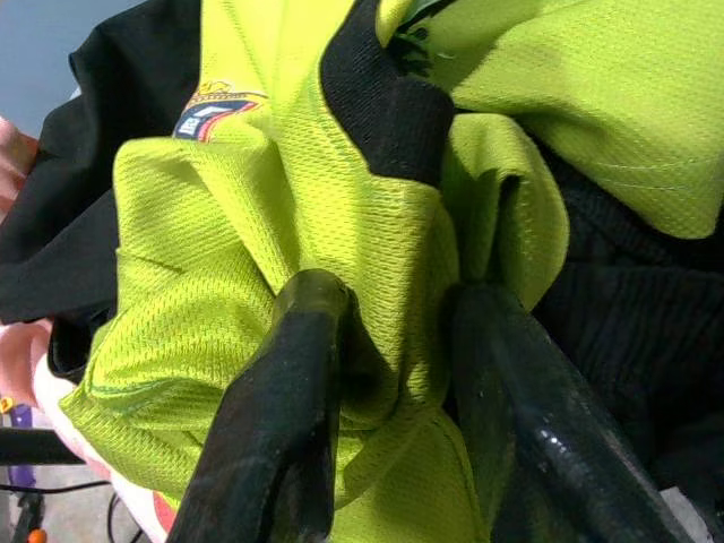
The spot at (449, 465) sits 0.104 meters from the camera.
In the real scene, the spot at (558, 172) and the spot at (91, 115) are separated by 0.213 meters, point to point.
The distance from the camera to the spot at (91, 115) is 0.217 meters.
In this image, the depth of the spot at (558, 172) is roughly 0.107 meters.
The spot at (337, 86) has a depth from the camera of 0.086 meters.
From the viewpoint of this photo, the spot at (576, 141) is 0.099 meters away.
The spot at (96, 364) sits 0.100 meters from the camera.
